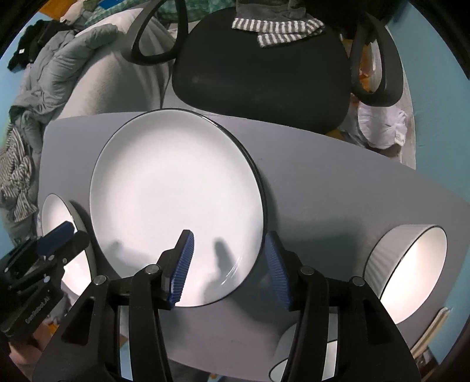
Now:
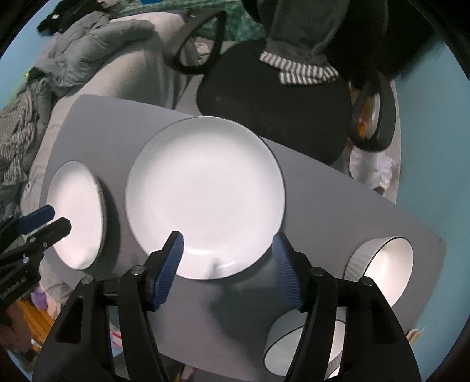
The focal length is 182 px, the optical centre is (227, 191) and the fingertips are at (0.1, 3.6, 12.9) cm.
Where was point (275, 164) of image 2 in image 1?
[240, 154]
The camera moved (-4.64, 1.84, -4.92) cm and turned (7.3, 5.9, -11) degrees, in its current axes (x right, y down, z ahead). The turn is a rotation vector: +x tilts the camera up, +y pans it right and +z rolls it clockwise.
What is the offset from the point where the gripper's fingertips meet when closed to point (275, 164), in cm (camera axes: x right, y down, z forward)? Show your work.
In image 1: (240, 154)
Lens distortion: small
Corrected for the turn = (240, 154) rotated by (-7.3, -5.9, 11) degrees = (226, 179)
Shift in x = 226 - 275 = -49 px
Pixels from centre = 226 - 227 = -1 px
Depth = (focal length * move right - pixels from centre * move ahead) / shift = (182 * (-4.64) - (-1) * (-4.92)) / (-49) = (-844.48 - 4.92) / (-49) = -849.4 / (-49) = 17.3 cm
Right of the camera = (x - centre x) * depth / focal length = (275 - 227) * 17.3 / 182 = 4.6 cm
Down from the camera = (y - centre y) * depth / focal length = (164 - 191) * 17.3 / 182 = -2.6 cm
From the fingertips = (right, down, depth) - fingertips = (4.6, -2.6, 17.3) - (0.1, 3.6, 12.9) = (4.5, -6.2, 4.4) cm
Is that point where the fingertips would close? no
